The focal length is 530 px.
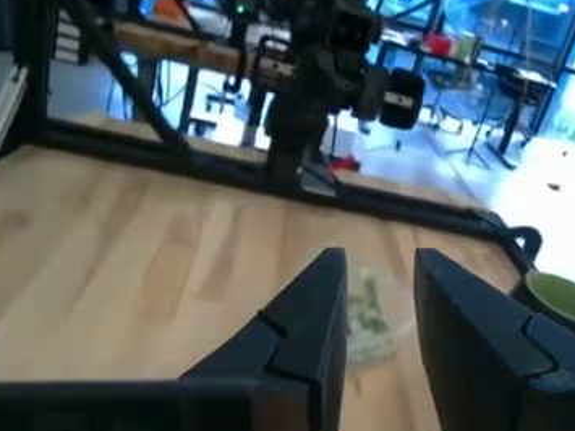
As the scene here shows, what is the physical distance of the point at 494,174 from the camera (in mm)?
4262

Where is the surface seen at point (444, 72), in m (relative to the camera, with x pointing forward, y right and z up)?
(4.371, 1.350, 1.231)

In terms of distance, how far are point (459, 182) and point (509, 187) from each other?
51.6cm

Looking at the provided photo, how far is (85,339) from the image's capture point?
1.515ft

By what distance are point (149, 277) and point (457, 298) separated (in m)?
0.503

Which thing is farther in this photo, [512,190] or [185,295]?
[512,190]

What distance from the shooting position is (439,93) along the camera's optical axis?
14.773 feet

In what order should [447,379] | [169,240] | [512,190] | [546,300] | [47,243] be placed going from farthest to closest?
[512,190] > [169,240] > [47,243] > [546,300] > [447,379]

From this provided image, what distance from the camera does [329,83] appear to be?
1.736ft

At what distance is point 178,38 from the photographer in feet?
5.606

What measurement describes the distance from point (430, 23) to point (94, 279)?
4507 millimetres

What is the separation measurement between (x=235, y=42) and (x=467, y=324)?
1.811m

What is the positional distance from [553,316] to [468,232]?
1.242 feet

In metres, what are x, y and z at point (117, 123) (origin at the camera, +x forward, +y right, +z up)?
(0.908, -0.281, 0.154)

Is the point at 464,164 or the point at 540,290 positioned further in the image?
the point at 464,164

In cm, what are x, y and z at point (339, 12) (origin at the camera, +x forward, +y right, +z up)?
(54.4, 5.5, 21.4)

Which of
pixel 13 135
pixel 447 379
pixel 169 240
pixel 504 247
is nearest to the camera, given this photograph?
pixel 447 379

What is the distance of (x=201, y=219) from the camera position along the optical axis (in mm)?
690

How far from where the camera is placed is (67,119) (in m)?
0.851

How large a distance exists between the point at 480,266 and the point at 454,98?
4.137 m

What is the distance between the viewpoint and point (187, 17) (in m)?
1.824

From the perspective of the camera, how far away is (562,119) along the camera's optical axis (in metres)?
4.561

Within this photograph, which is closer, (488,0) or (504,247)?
(504,247)
